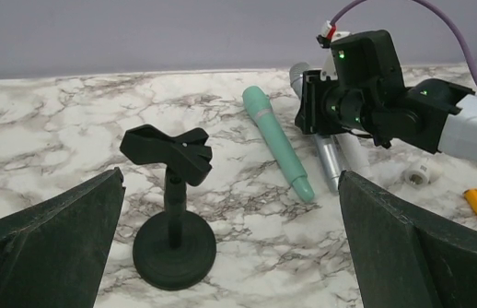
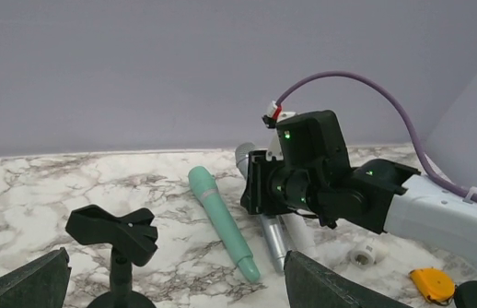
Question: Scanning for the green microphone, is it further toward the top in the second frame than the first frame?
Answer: no

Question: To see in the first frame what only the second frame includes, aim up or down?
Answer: up

